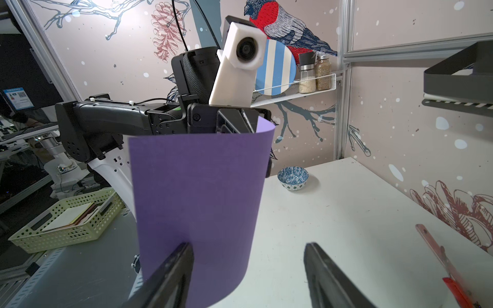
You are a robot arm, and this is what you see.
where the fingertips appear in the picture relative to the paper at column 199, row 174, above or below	Below.
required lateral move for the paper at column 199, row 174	Left.
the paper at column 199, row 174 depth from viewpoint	0.075 m.
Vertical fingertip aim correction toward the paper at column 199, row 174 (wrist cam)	Up.
